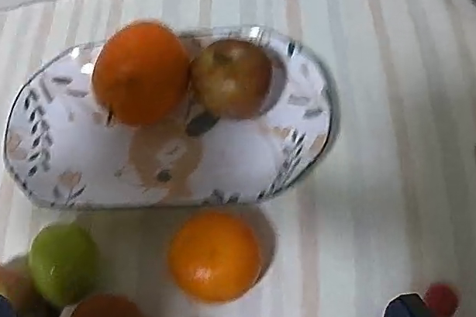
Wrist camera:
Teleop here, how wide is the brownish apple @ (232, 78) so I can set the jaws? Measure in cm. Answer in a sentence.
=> The brownish apple @ (232, 78) has a width of 6.0 centimetres.
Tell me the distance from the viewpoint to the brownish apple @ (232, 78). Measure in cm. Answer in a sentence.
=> The camera sees the brownish apple @ (232, 78) at a depth of 34.4 centimetres.
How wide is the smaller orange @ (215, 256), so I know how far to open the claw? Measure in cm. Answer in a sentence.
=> The true width of the smaller orange @ (215, 256) is 6.1 centimetres.
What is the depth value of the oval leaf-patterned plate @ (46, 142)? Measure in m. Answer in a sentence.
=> The estimated depth of the oval leaf-patterned plate @ (46, 142) from the camera is 0.412 metres.
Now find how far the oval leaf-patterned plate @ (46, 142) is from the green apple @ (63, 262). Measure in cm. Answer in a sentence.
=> Going straight from the green apple @ (63, 262) to the oval leaf-patterned plate @ (46, 142) covers 13.0 centimetres.
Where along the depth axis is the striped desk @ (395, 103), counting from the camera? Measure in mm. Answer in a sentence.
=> In this image, the depth of the striped desk @ (395, 103) is roughly 379 millimetres.
